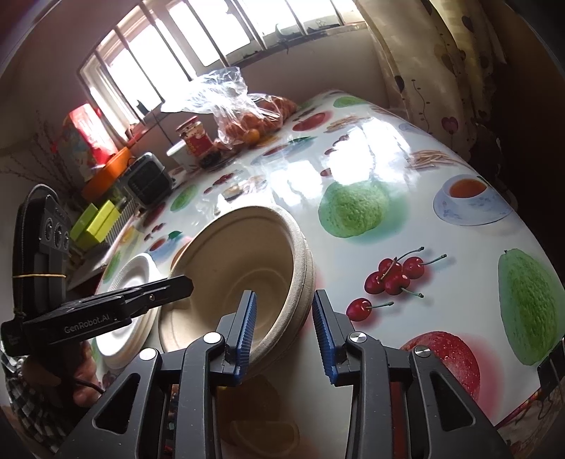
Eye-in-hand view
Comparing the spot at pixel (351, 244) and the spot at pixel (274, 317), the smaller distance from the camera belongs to the spot at pixel (274, 317).
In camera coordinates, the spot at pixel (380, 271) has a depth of 6.1 inches.
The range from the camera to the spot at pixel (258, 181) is 13.4 inches.
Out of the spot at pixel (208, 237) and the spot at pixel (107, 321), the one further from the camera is the spot at pixel (208, 237).
